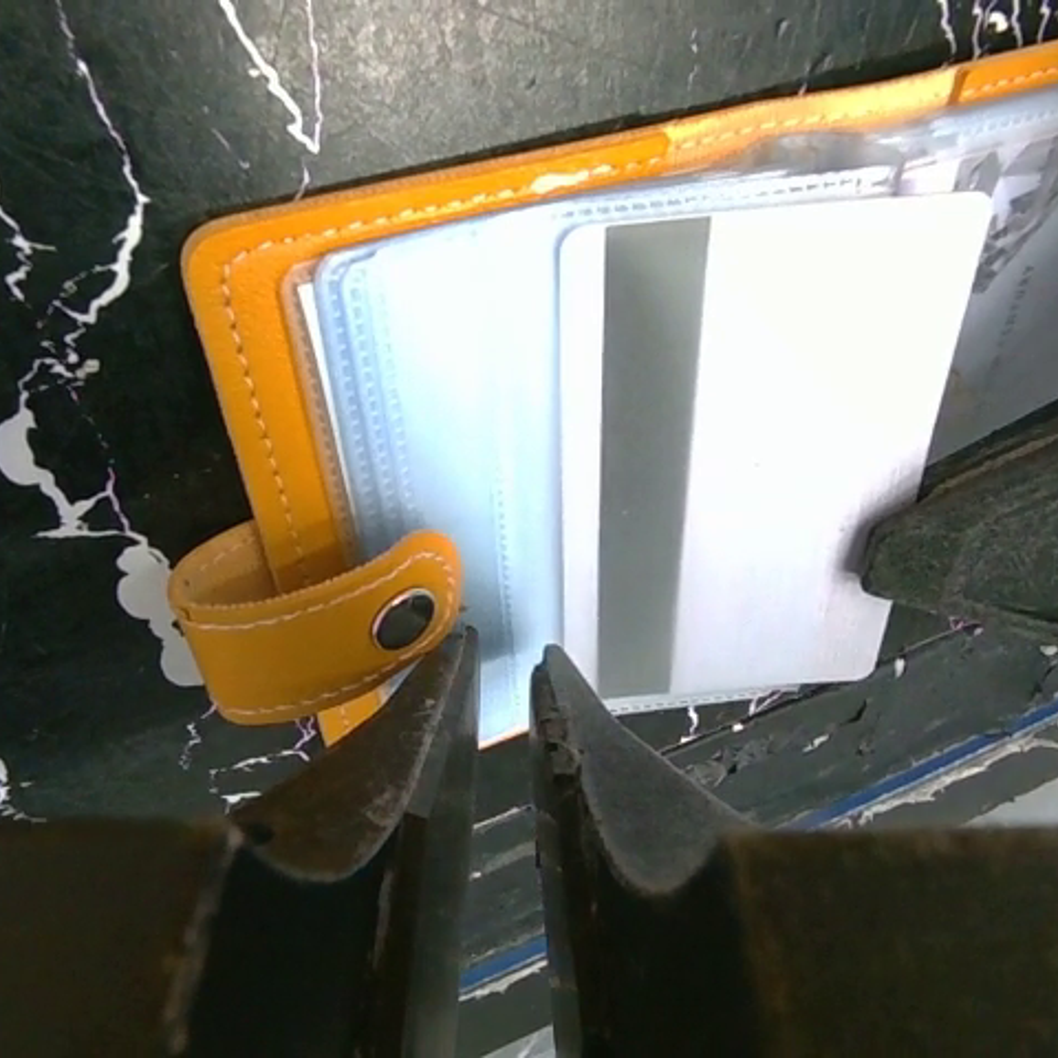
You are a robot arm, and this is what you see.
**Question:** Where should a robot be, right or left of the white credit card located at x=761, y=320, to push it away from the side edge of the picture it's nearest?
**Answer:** Right.

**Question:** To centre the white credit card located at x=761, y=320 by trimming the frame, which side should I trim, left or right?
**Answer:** Left.

